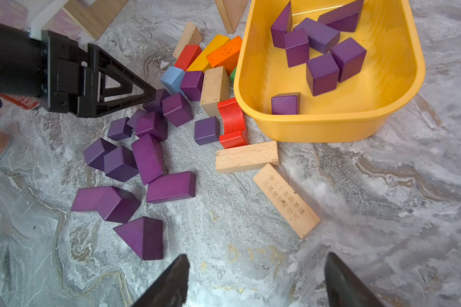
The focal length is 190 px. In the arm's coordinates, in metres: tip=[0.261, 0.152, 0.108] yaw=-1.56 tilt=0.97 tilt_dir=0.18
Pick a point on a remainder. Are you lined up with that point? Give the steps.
Remainder: at (148, 159)
Spot straight below the gripper: (278, 264)
Offset right in the image: about -0.161 m
Offset up in the image: about 0.111 m
Image right, in the arm's axes = (cos(yaw), sin(yaw)) = (cos(-1.56), sin(-1.56)) = (0.011, -1.000)
Image up, in the arm's axes = (-sin(yaw), cos(yaw)) = (1.000, 0.011)
Move = offset right * image right + offset up * image up = -0.161 * (0.011, -1.000) + 0.111 * (1.000, 0.011) = (0.109, 0.162) m
Target = tip + move = (0.261, 0.152) + (0.109, 0.162) = (0.370, 0.314) m
Distance to move = sqrt(0.109^2 + 0.162^2) = 0.195 m
Lined up (within 0.02 m)? 0.195 >= 0.02, so no
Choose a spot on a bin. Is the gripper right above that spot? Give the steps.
Bin: at (318, 129)
Spot straight below the gripper: (278, 264)
Offset right in the image: about 0.049 m
Offset up in the image: about 0.102 m
Image right, in the arm's axes = (cos(yaw), sin(yaw)) = (cos(-1.56), sin(-1.56)) = (0.011, -1.000)
Image up, in the arm's axes = (-sin(yaw), cos(yaw)) = (1.000, 0.011)
Move = offset right * image right + offset up * image up = 0.049 * (0.011, -1.000) + 0.102 * (1.000, 0.011) = (0.103, -0.048) m
Target = tip + move = (0.261, 0.152) + (0.103, -0.048) = (0.364, 0.104) m
Distance to move = sqrt(0.103^2 + (-0.048)^2) = 0.114 m
Lined up (within 0.02 m)? 0.114 >= 0.02, so no
